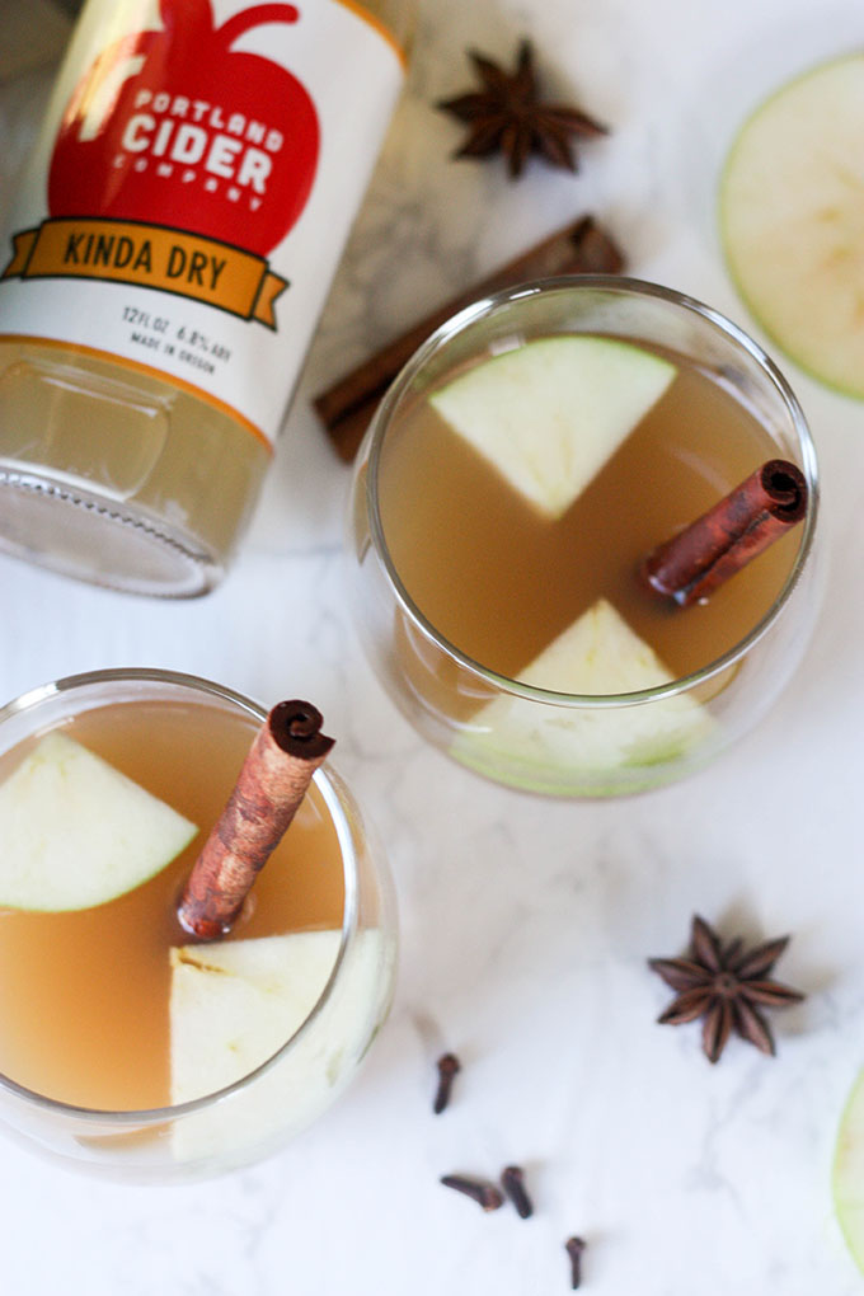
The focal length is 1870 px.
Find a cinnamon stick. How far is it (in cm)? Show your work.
Pixel: (390, 360)
Edge pixels: (320, 418), (600, 228)
Size in pixels = √((600 − 320)² + (418 − 228)²) = 338 px
Real size ≈ 7.5 cm
Distance from the camera = focal length × real size ÷ size in pixels = 1870 × 7.5 ÷ 338 = 41.5 cm
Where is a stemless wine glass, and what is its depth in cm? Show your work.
Pixel: (545, 715)
Edge pixels: (557, 793), (604, 276)
Size in pixels = √((604 − 557)² + (793 − 276)²) = 519 px
Real size ≈ 9.9 cm
Distance from the camera = focal length × real size ÷ size in pixels = 1870 × 9.9 ÷ 519 = 35.7 cm
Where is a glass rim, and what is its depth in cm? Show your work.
Pixel: (621, 290)
Edge pixels: (489, 295), (704, 684)
Size in pixels = √((704 − 489)² + (684 − 295)²) = 444 px
Real size ≈ 8.3 cm
Distance from the camera = focal length × real size ÷ size in pixels = 1870 × 8.3 ÷ 444 = 35.0 cm
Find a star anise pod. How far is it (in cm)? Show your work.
Pixel: (517, 117)
Edge pixels: (444, 101), (605, 134)
Size in pixels = √((605 − 444)² + (134 − 101)²) = 164 px
Real size ≈ 3.7 cm
Distance from the camera = focal length × real size ÷ size in pixels = 1870 × 3.7 ÷ 164 = 42.2 cm
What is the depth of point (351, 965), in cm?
34.5
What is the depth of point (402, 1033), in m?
0.39
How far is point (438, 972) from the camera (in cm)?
39.5
